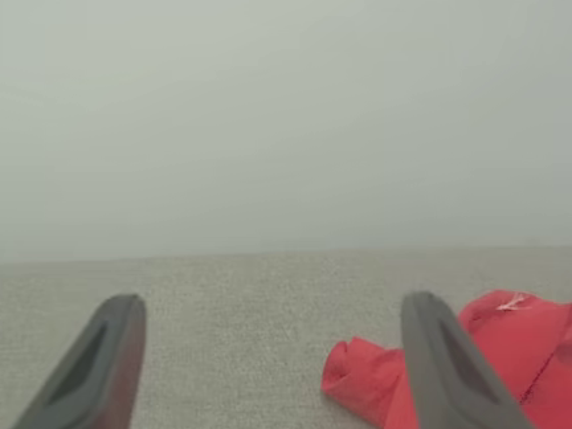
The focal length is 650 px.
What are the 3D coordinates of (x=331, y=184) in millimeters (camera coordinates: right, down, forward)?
(47, -30, 670)

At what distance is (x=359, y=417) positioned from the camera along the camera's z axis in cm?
30.2

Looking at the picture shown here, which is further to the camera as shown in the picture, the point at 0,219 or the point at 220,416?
the point at 0,219

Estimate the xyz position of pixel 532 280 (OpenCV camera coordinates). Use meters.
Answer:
(0.172, 0.046, 0.445)

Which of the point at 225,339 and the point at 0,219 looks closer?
the point at 225,339

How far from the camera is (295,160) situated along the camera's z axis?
654 millimetres

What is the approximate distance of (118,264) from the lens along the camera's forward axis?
18.17 inches

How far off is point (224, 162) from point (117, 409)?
0.567 m

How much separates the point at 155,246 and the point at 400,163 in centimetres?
26.6

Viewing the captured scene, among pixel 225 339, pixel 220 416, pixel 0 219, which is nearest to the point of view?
pixel 220 416

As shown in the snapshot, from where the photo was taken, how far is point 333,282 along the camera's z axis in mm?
436

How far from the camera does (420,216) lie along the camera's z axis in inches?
27.51

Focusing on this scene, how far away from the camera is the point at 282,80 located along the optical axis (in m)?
0.622

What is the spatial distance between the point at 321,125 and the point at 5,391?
41.0 cm

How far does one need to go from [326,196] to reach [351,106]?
9.5cm

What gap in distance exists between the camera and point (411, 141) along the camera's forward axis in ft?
2.178

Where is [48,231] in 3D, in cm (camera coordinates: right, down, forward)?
(-23.7, 1.7, 64.7)

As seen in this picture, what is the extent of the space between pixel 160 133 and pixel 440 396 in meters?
0.568

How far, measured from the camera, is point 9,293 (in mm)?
416

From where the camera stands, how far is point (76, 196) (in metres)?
0.637

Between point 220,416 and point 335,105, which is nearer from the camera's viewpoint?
point 220,416

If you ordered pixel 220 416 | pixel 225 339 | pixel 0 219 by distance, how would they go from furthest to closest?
pixel 0 219 → pixel 225 339 → pixel 220 416

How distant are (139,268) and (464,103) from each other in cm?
37.6
